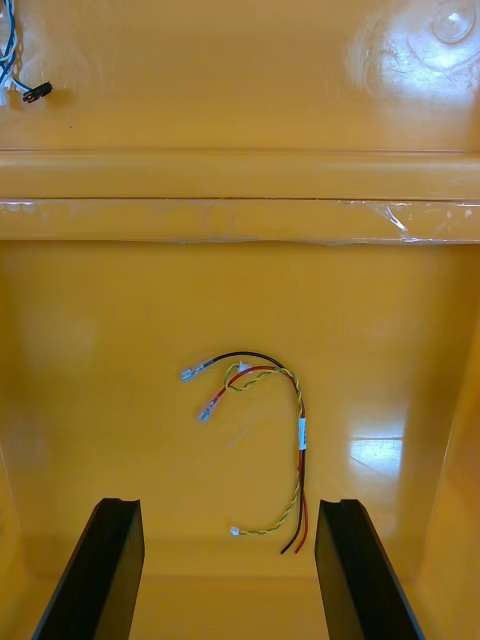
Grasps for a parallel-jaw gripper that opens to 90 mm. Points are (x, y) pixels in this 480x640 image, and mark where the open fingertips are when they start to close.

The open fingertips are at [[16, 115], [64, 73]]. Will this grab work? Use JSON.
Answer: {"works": false, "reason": "slips"}

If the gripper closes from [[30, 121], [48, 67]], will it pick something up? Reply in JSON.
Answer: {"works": false, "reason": "slips"}

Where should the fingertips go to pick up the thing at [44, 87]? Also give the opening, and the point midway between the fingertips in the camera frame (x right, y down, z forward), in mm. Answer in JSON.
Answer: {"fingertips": [[24, 65], [53, 122]], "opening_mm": 26, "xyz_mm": [-92, -108, 188]}

